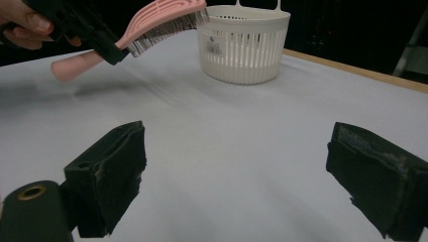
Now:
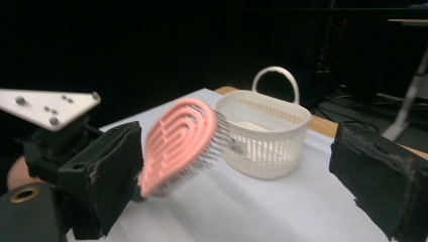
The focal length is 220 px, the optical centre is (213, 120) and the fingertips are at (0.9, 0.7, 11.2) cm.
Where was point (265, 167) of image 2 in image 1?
[243, 70]
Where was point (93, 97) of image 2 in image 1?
out of view
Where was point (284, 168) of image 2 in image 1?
[261, 74]
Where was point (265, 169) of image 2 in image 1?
[243, 73]
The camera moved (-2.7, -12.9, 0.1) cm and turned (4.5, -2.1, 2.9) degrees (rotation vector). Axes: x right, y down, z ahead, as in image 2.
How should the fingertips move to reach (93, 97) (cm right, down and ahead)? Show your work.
In image 1: out of view, so can't triangulate
Estimated depth ≈ 23.4 cm
Right of the camera = (x - centre x) × depth / focal length = (93 - 213) × 23.4 / 220 = -12.8 cm
Down from the camera = (y - centre y) × depth / focal length = (97 - 120) × 23.4 / 220 = -2.4 cm
Offset = (right, down, depth) - fingertips = (-12.8, -2.4, 23.4) - (0.9, 0.7, 11.2) = (-13.7, -3.1, 12.2) cm
Between the fingers? no
